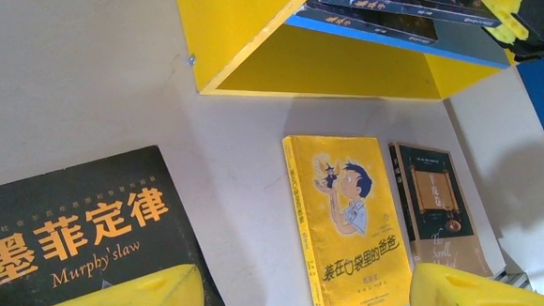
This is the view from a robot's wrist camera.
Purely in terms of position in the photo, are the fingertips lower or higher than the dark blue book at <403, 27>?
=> The fingertips are lower in the photo.
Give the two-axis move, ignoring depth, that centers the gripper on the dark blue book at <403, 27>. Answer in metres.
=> Just 0.100 metres to the right and 0.018 metres up.
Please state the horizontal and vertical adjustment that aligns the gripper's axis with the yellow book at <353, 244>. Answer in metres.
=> The in-plane displacement from the gripper axis to the yellow book at <353, 244> amounts to 0.056 metres to the right and 0.209 metres down.
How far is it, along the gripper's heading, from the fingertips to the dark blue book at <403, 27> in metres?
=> 0.315 metres or so.
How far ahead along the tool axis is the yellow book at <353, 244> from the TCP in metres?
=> Estimated 0.257 metres.
